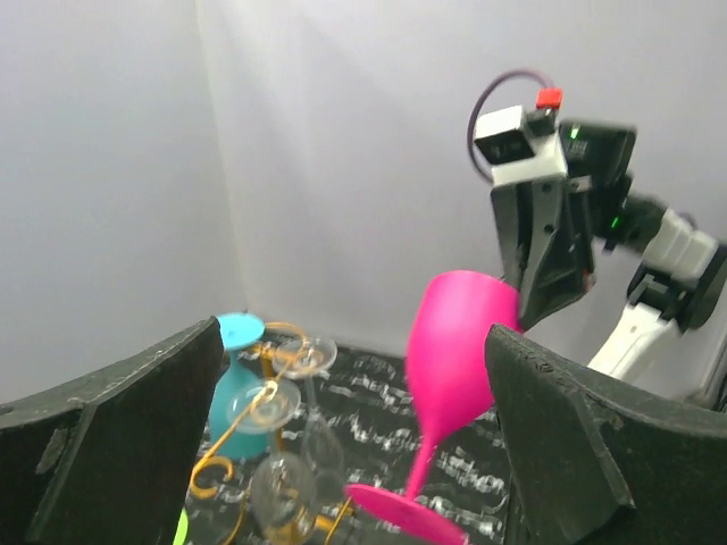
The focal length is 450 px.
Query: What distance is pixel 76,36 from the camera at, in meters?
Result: Its depth is about 0.710 meters.
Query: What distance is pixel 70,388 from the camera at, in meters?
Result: Its depth is about 0.088 meters.
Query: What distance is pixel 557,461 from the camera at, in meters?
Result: Its depth is about 0.094 meters.
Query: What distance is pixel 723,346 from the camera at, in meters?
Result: Its depth is about 0.767 meters.
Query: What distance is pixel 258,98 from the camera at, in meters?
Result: Its depth is about 0.914 meters.
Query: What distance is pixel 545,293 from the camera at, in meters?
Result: Its depth is about 0.334 meters.
